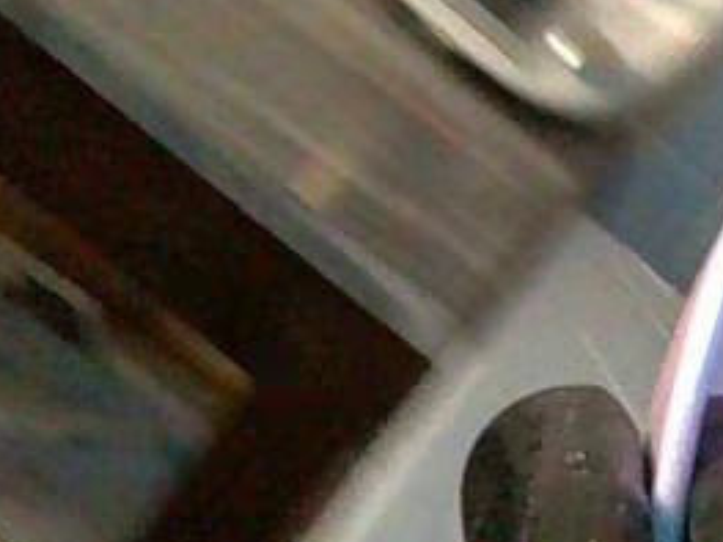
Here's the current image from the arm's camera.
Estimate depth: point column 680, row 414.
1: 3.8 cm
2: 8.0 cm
2: 8.0 cm

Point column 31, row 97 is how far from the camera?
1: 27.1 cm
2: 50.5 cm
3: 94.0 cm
2: 50.5 cm

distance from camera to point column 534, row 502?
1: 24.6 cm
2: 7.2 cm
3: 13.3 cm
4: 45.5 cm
2: 7.2 cm

